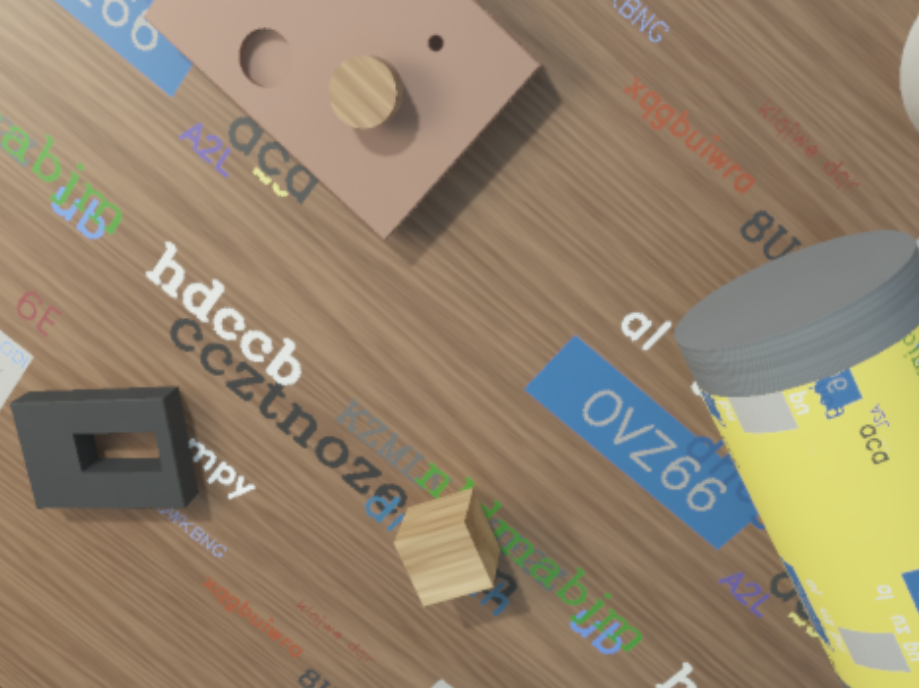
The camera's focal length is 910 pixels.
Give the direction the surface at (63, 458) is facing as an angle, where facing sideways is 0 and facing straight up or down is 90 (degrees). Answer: 90 degrees
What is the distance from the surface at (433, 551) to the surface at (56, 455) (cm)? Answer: 14.5 cm
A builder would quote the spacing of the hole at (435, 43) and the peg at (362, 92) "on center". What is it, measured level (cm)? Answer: 2.4 cm
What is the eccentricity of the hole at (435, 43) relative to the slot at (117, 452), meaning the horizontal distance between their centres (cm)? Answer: 18.1 cm
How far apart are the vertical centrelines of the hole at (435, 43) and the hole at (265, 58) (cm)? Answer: 5.2 cm
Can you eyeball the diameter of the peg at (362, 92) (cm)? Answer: 2.0 cm
